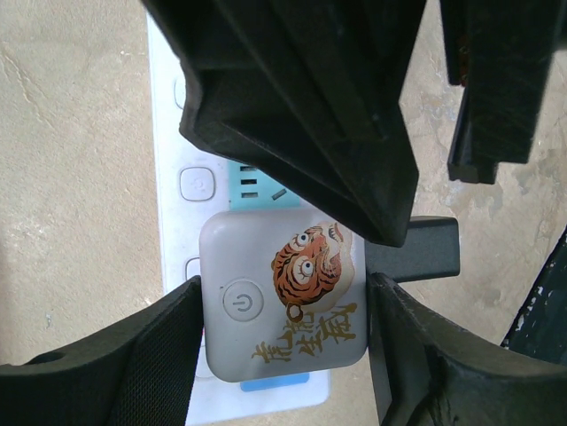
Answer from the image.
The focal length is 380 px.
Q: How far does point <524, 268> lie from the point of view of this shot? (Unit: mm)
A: 238
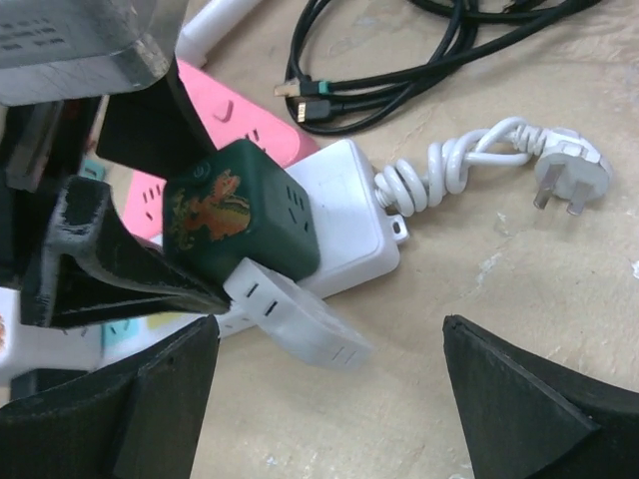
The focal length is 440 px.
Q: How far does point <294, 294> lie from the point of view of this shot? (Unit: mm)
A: 181
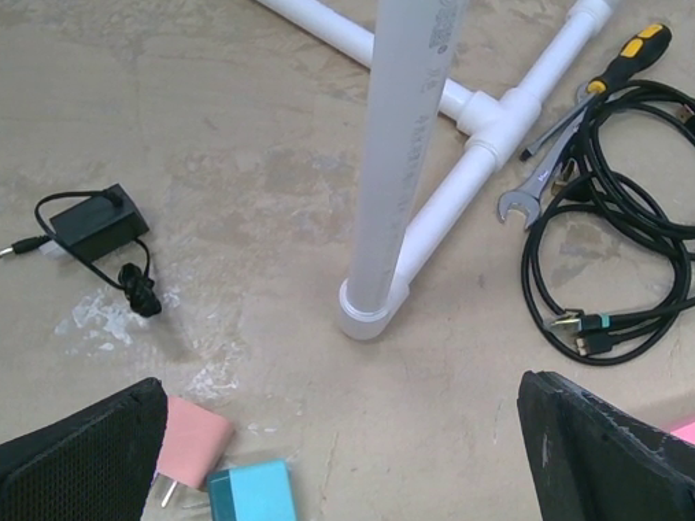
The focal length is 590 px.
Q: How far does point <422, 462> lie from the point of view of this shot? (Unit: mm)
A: 362
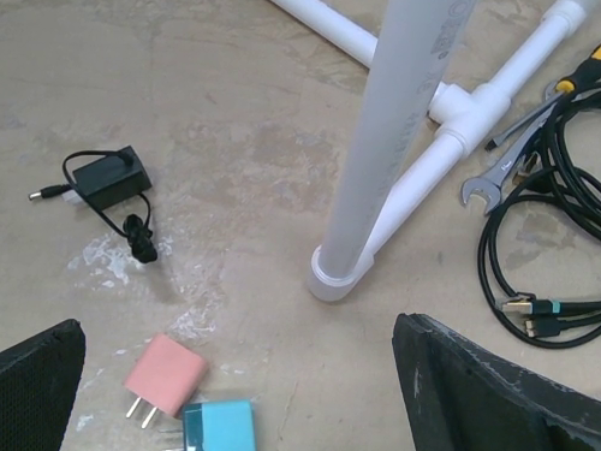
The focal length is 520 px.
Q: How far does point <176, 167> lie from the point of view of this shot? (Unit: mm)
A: 426
